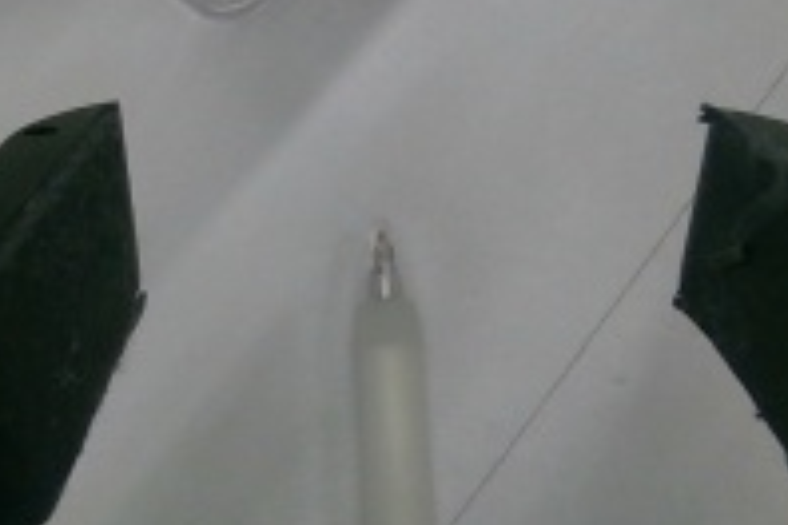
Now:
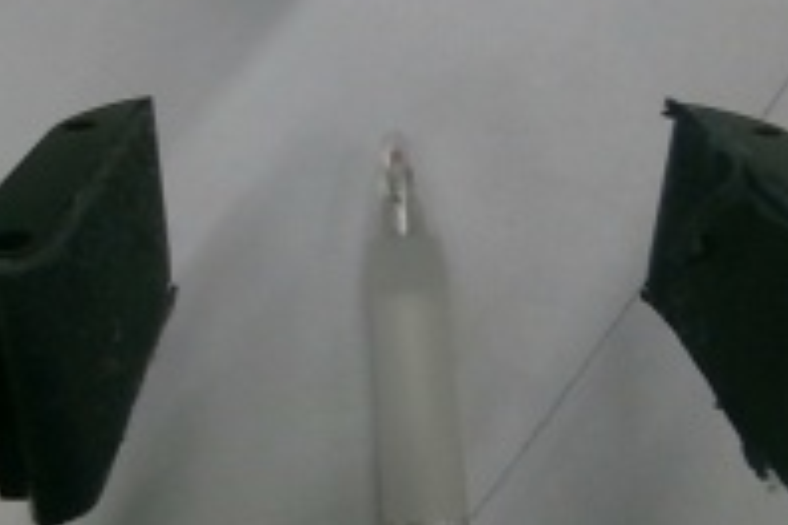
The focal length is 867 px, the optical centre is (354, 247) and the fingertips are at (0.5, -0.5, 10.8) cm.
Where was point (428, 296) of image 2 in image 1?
[407, 348]
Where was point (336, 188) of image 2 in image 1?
[328, 265]
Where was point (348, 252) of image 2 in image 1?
[339, 314]
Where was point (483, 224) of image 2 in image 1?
[453, 295]
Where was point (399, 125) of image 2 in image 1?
[383, 213]
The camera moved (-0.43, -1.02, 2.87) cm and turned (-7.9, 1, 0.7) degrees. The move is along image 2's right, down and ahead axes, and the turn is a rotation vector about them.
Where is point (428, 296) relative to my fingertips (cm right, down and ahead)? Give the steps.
Same point in image 1: (407, 348)
Lens distortion: small
Without the rotation = (407, 348) rotated by (7.9, -1, -0.7) degrees = (392, 227)
Parallax in y = 227 - 296 = -69 px
Pixels from centre = 227 - 247 = -20 px
Depth = (focal length · move down - pixels from centre · move ahead) / parallax = (867 · (-1.02) - (-20) · 2.87) / (-69) = (-884.34 - (-57.4)) / (-69) = -826.94 / (-69) = 12.0 cm
Right of the camera = (x - centre x) · depth / focal length = (428 - 354) · 12.0 / 867 = 1.0 cm
Down from the camera = (y - centre y) · depth / focal length = (296 - 247) · 12.0 / 867 = 0.7 cm
Offset = (right, down, depth) - fingertips = (1.0, 0.7, 12.0) - (0.5, -0.5, 10.8) = (0.5, 1.2, 1.2) cm
Between the fingers? maybe
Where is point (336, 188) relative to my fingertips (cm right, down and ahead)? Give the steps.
Same point in image 1: (328, 265)
Lens distortion: small
Without the rotation = (328, 265) rotated by (7.9, -1, -0.7) degrees = (312, 145)
Parallax in y = 145 - 188 = -43 px
Pixels from centre = 145 - 247 = -102 px
Depth = (focal length · move down - pixels from centre · move ahead) / parallax = (867 · (-1.02) - (-102) · 2.87) / (-43) = (-884.34 - (-292.74)) / (-43) = -591.6 / (-43) = 13.8 cm
Right of the camera = (x - centre x) · depth / focal length = (336 - 354) · 13.8 / 867 = -0.3 cm
Down from the camera = (y - centre y) · depth / focal length = (188 - 247) · 13.8 / 867 = -0.9 cm
Offset = (right, down, depth) - fingertips = (-0.3, -0.9, 13.8) - (0.5, -0.5, 10.8) = (-0.8, -0.4, 3.0) cm
Between the fingers? no
